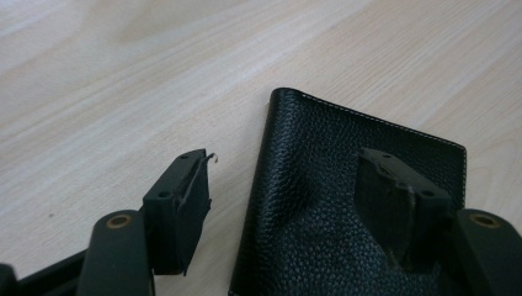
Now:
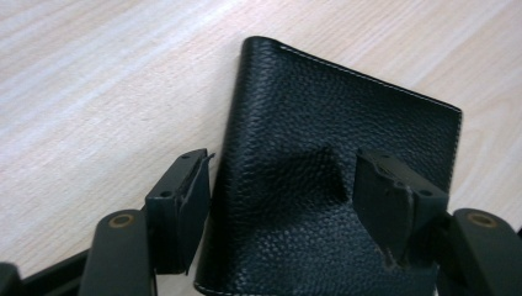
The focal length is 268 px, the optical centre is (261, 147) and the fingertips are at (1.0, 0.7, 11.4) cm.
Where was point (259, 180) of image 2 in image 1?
[286, 200]
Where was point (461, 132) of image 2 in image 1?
[467, 167]
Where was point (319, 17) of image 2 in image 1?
[332, 74]
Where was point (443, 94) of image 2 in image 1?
[447, 134]
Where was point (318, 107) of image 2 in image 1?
[334, 142]
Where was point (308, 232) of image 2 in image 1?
[330, 250]
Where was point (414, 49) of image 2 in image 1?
[415, 98]
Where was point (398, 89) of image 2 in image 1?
[403, 128]
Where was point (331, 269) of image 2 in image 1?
[354, 287]
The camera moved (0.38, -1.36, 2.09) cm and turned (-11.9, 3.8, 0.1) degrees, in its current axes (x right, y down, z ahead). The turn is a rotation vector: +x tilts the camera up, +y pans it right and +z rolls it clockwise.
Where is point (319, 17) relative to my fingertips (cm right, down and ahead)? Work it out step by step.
In image 1: (332, 74)
Lens distortion: small
Without the rotation = (332, 74) rotated by (11.9, -3.8, -0.1) degrees = (318, 11)
Parallax in y = 11 - 17 = -6 px, too small to triangulate
Depth: about 12.9 cm
Right of the camera = (x - centre x) * depth / focal length = (319 - 261) * 12.9 / 268 = 2.8 cm
Down from the camera = (y - centre y) * depth / focal length = (17 - 147) * 12.9 / 268 = -6.3 cm
From the fingertips = (right, down, depth) - fingertips = (2.8, -6.3, 12.9) - (1.0, 0.7, 11.4) = (1.8, -7.0, 1.5) cm
Between the fingers? no
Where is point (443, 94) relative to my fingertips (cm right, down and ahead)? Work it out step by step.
In image 1: (447, 134)
Lens distortion: small
Without the rotation = (447, 134) rotated by (11.9, -3.8, -0.1) degrees = (427, 78)
Parallax in x = 427 - 443 = -16 px
Pixels from centre = 427 - 261 = 166 px
Depth = (focal length * move right - pixels from centre * move ahead) / parallax = (268 * 0.38 - 166 * 2.09) / (-16) = (101.84 - 346.94) / (-16) = -245.1 / (-16) = 15.3 cm
Right of the camera = (x - centre x) * depth / focal length = (443 - 261) * 15.3 / 268 = 10.4 cm
Down from the camera = (y - centre y) * depth / focal length = (94 - 147) * 15.3 / 268 = -3.0 cm
From the fingertips = (right, down, depth) - fingertips = (10.4, -3.0, 15.3) - (1.0, 0.7, 11.4) = (9.4, -3.7, 3.9) cm
Between the fingers? no
